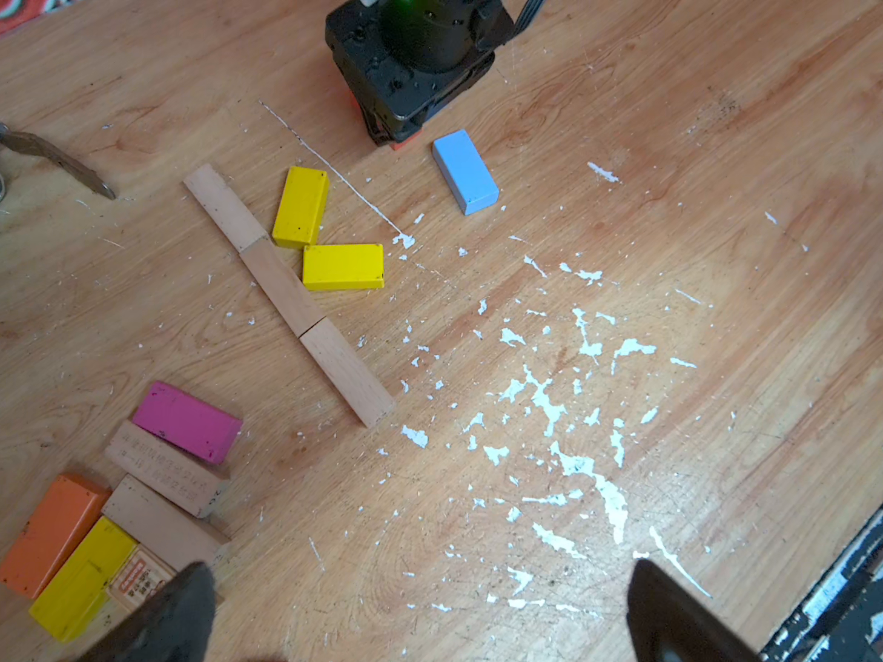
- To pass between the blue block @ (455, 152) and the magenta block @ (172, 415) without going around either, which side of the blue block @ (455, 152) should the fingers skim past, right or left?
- left
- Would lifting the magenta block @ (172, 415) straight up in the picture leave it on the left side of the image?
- yes
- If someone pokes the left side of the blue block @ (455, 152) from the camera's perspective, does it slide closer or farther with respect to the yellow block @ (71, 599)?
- farther
